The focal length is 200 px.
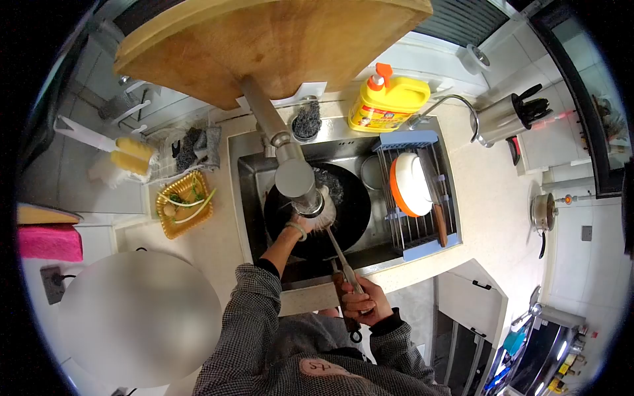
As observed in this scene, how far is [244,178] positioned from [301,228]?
0.659 feet

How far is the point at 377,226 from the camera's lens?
91.7 centimetres

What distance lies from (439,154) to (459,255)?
0.350 meters

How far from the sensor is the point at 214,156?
42.6 centimetres

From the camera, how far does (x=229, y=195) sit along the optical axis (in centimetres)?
49.0

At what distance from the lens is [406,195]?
1.767ft

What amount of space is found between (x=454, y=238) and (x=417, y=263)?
16.0 centimetres

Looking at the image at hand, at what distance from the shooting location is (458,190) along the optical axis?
1.899 ft

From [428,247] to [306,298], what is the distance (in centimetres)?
38.6

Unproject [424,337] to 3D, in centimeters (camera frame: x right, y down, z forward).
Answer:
(93.0, 124.3, 150.3)

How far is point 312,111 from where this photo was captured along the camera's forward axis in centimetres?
47.0

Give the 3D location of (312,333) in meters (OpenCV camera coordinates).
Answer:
(-0.051, 0.403, 0.568)

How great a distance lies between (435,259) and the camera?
1.884 feet

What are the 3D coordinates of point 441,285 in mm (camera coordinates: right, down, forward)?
(825, 563, 1239)

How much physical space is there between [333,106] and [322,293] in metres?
0.520

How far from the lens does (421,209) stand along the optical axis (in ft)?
1.800

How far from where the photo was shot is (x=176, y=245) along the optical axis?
48.0cm
